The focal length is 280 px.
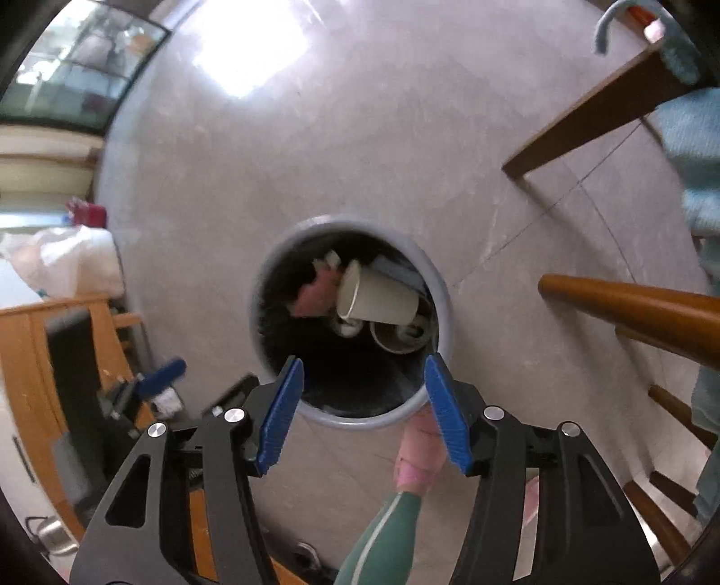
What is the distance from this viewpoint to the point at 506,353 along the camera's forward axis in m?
0.420

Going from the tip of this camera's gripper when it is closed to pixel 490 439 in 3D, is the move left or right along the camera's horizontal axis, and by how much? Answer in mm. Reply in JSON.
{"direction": "right", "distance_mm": 38}

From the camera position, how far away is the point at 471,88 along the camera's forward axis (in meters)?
0.391

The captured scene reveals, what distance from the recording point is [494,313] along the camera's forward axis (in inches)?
16.66

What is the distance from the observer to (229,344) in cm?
62.2

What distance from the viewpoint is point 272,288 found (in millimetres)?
303

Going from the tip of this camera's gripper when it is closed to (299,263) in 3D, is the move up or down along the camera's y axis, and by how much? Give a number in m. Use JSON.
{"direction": "up", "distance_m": 0.072}

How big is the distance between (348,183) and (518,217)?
0.309m

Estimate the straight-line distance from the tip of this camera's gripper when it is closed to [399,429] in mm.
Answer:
453

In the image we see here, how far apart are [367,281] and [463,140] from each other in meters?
0.332

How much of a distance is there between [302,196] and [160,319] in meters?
0.644

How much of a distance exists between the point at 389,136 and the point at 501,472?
0.523m

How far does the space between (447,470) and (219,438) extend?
22.08 inches

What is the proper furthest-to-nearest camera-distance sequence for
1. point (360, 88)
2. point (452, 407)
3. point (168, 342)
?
1. point (168, 342)
2. point (360, 88)
3. point (452, 407)

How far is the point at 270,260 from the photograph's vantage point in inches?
11.11

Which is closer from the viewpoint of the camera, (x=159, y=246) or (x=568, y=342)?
(x=568, y=342)

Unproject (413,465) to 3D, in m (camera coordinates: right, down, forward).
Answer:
(0.098, 0.343, 0.470)

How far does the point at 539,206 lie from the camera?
38.2 centimetres

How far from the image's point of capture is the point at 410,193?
1.481ft

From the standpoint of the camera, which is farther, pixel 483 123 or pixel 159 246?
pixel 159 246

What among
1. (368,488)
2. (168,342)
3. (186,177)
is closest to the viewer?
(368,488)

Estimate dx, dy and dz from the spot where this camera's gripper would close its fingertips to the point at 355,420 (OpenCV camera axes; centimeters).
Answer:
(-1.1, 9.7, 14.0)

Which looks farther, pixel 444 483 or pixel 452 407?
pixel 444 483

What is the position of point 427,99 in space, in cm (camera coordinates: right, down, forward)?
(11.9, -37.0, 42.1)

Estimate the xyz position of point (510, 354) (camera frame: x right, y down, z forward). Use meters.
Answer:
(0.250, 0.103, 0.417)

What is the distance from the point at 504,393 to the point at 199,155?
93.5 centimetres

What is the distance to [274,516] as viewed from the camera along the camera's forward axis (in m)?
0.682
